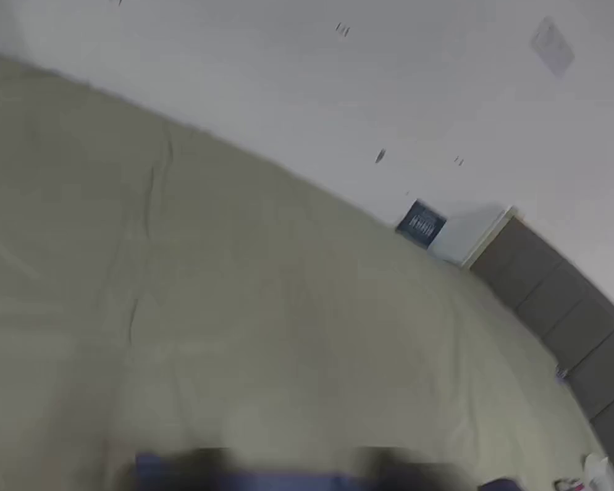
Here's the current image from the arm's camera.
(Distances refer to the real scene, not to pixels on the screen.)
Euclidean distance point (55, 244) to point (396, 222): 115.8 cm
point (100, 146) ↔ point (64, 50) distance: 72.9 cm
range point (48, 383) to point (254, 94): 98.4 cm
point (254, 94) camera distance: 99.1 cm
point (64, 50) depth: 80.0 cm
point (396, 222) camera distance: 127.0 cm
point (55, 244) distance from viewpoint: 25.3 cm
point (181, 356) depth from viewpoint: 24.5 cm
